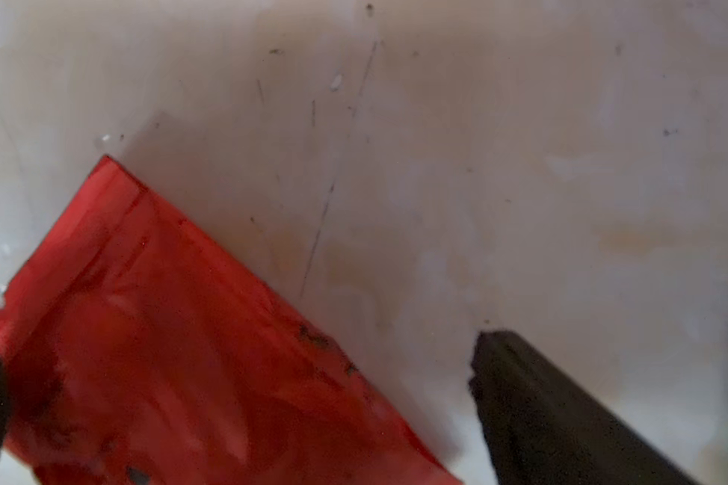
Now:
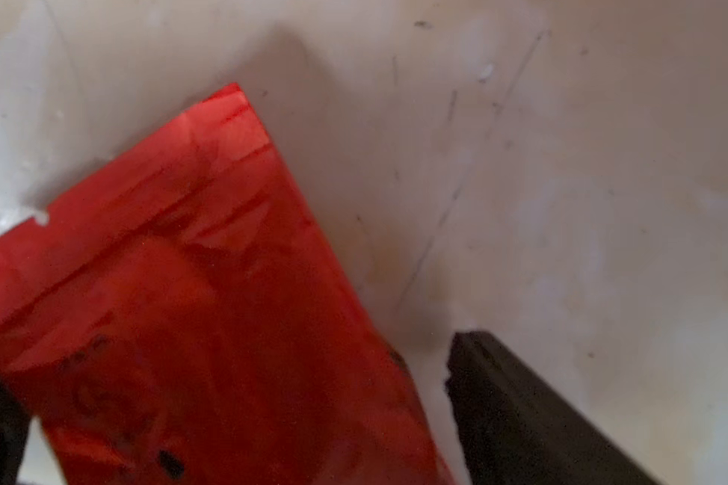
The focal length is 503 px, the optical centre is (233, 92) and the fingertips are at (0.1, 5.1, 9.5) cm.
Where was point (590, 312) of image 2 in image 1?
[476, 280]
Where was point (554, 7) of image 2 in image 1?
[382, 22]
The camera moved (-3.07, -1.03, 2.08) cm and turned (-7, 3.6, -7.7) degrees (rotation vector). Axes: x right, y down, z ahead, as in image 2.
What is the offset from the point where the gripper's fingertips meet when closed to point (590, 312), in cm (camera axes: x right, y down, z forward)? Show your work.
Same point in image 1: (476, 280)
Lens distortion: small
With the camera's turn undone = (476, 280) rotated by (7, -3.6, 7.7) degrees = (408, 235)
Disparity in x = 408 − 590 = -182 px
Pixels from centre = 408 − 233 = 175 px
Depth = (focal length × move right − pixels from centre × move ahead) / disparity = (503 × (-3.07) − 175 × 2.08) / (-182) = (-1544.21 − 364) / (-182) = -1908.21 / (-182) = 10.5 cm
Right of the camera ≈ 7.5 cm
Down from the camera ≈ 4.3 cm
From the fingertips = (right, down, depth) − fingertips = (7.5, 4.3, 10.5) − (0.1, 5.1, 9.5) = (7.4, -0.8, 1.0) cm
Between the fingers? no
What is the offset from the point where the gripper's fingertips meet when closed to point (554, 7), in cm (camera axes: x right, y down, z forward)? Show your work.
Same point in image 1: (382, 22)
Lens distortion: small
With the camera's turn undone = (382, 22) rotated by (7, -3.6, 7.7) degrees = (363, -21)
Disparity in x = 363 − 554 = -191 px
Pixels from centre = 363 − 233 = 130 px
Depth = (focal length × move right − pixels from centre × move ahead) / disparity = (503 × (-3.07) − 130 × 2.08) / (-191) = (-1544.21 − 270.4) / (-191) = -1814.61 / (-191) = 9.5 cm
Right of the camera = (x − centre x) × depth / focal length = (554 − 233) × 9.5 / 503 = 6.1 cm
Down from the camera = (y − centre y) × depth / focal length = (7 − 92) × 9.5 / 503 = -1.6 cm
From the fingertips = (right, down, depth) − fingertips = (6.1, -1.6, 9.5) − (0.1, 5.1, 9.5) = (6.0, -6.7, 0.0) cm
Between the fingers? no
